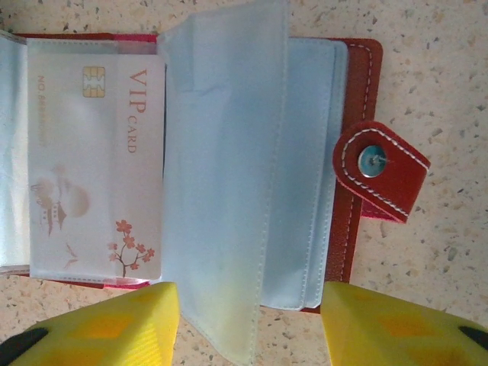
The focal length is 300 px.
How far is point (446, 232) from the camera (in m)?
0.111
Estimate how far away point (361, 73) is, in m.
0.103
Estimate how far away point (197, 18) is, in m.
0.097
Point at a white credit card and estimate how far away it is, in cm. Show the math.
Position in the image: (97, 104)
Opposite edges: (96, 55), (96, 280)
Apparent size = 280 - 55 = 225 px
True size: about 8.9 cm
Distance from the camera = focal length * true size / apparent size = 300 * 8.9 / 225 = 11.9 cm
